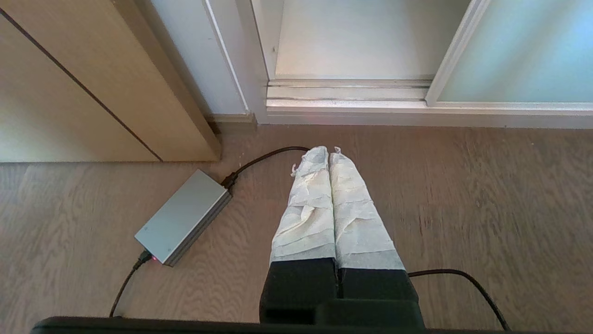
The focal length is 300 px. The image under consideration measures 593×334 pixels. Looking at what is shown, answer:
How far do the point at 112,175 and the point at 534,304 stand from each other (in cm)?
106.0

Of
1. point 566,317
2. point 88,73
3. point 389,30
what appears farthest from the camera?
point 389,30

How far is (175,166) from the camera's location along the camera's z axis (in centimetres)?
81.9

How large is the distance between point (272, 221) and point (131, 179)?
0.404 metres

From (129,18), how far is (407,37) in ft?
2.422

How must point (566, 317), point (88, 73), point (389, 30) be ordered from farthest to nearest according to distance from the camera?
point (389, 30)
point (566, 317)
point (88, 73)

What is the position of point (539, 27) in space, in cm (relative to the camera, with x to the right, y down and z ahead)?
(45.0, -26.8, 55.7)

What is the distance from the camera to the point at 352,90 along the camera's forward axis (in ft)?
2.655

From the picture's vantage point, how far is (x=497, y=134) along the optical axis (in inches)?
31.85

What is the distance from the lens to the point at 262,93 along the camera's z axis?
0.777 meters

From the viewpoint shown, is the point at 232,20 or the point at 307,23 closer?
the point at 232,20

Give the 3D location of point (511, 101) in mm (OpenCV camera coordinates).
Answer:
(533, -174, 748)

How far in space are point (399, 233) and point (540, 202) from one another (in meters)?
0.356

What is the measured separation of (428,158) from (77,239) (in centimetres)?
91.8

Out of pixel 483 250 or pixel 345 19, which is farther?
pixel 345 19

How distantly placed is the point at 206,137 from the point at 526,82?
742 mm

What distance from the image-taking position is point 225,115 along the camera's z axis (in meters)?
0.794

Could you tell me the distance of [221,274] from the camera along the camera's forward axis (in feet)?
2.295

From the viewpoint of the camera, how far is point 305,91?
2.681 feet

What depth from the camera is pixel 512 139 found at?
801mm

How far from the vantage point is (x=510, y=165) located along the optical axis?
771 millimetres

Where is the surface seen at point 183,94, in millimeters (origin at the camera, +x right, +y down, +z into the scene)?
(-216, -146, 573)
